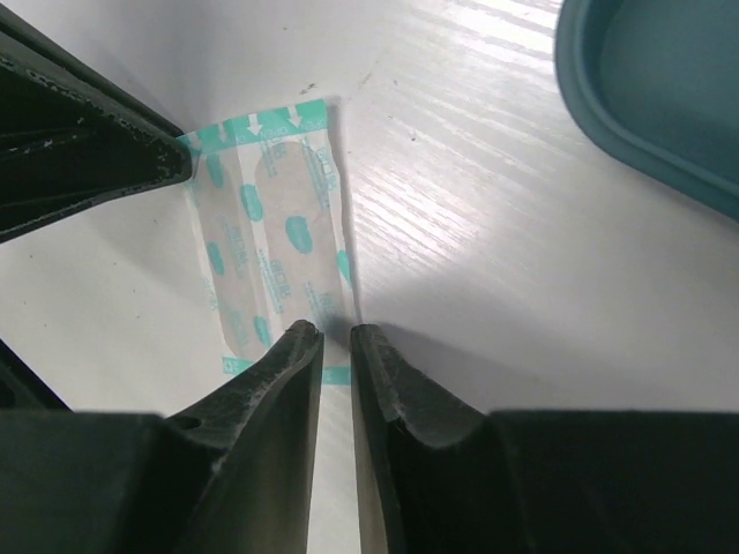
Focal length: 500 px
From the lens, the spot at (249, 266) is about 0.169 metres away.
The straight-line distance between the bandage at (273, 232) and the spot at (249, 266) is 0.016 metres.
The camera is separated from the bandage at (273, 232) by 0.162 metres.
